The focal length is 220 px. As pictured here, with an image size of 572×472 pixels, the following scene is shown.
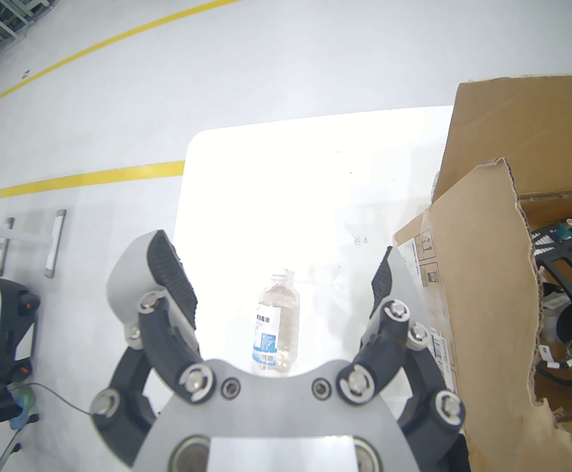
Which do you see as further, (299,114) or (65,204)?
(65,204)

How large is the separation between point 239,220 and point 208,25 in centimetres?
191.3

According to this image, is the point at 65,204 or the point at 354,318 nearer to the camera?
the point at 354,318

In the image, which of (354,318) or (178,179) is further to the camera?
(178,179)

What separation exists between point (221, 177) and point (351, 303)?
0.39 metres

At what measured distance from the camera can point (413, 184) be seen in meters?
0.40

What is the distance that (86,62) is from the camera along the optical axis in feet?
5.80

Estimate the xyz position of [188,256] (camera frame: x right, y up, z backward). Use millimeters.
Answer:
(-200, -41, -472)

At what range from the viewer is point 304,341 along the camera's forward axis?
389 millimetres

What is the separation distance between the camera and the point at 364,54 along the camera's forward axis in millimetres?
1179

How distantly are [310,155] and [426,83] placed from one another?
1.14 m

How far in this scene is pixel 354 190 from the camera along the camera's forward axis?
0.42 meters

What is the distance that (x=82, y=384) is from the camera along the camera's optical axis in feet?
3.73

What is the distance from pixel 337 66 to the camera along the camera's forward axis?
1201 mm

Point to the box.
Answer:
(482, 290)

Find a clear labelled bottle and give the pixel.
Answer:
(275, 331)

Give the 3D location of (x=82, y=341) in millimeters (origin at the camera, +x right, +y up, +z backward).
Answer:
(-1171, -616, -1193)

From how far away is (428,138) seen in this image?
1.340 feet

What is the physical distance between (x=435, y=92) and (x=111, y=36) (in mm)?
2687
